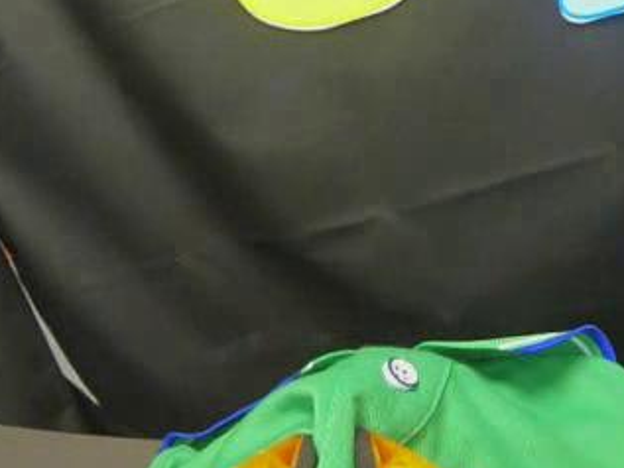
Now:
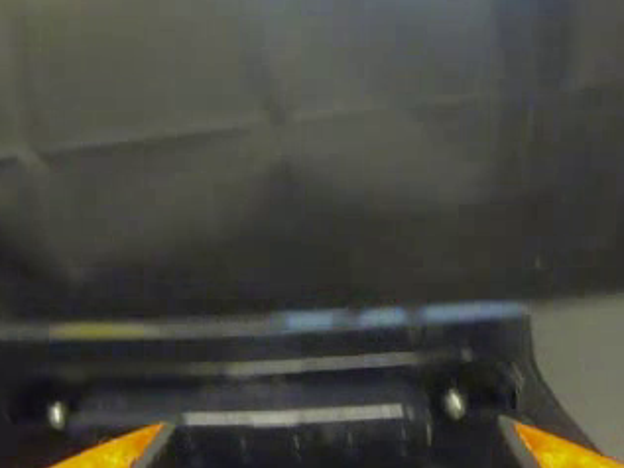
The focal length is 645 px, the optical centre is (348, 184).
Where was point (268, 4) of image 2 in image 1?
[592, 37]
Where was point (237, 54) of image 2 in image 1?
[574, 88]
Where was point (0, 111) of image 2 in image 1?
[356, 174]
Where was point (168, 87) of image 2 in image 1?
[521, 130]
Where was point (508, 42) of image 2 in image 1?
out of view
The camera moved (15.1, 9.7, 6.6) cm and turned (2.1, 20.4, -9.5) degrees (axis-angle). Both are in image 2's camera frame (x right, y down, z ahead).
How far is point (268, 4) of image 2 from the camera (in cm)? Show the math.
Match in image 1: (592, 37)
Lens distortion: too large to triangulate
Estimated depth ~ 72.5 cm
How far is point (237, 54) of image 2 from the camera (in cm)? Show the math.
Match in image 1: (574, 88)
Lens distortion: too large to triangulate
Estimated depth ~ 73.2 cm
